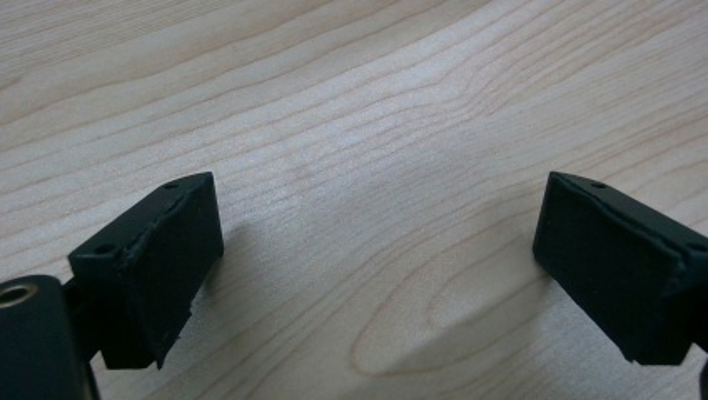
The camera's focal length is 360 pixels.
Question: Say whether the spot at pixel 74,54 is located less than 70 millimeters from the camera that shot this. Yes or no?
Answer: No

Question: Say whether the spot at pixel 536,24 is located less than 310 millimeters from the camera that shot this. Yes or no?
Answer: Yes

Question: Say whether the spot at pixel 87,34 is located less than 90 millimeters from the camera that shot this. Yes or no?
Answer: No

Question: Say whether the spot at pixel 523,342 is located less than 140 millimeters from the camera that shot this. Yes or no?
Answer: Yes

